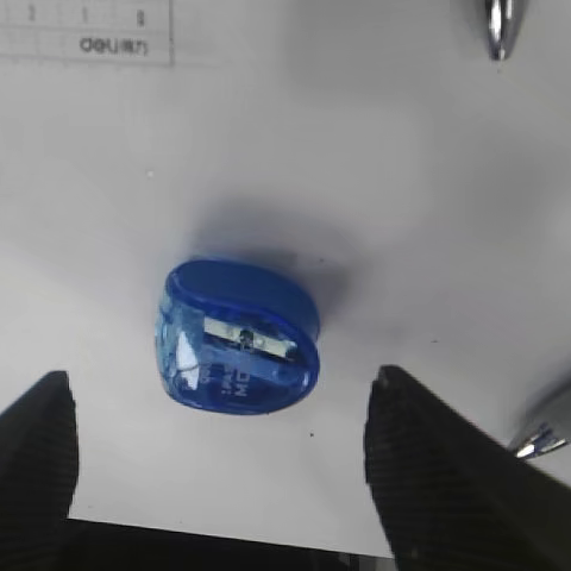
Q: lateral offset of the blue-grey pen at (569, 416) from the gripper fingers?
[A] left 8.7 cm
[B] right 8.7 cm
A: [B]
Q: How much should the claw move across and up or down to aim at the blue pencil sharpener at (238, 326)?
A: Right 0.5 cm / up 0.4 cm.
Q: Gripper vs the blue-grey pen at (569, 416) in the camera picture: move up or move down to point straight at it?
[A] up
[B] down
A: [B]
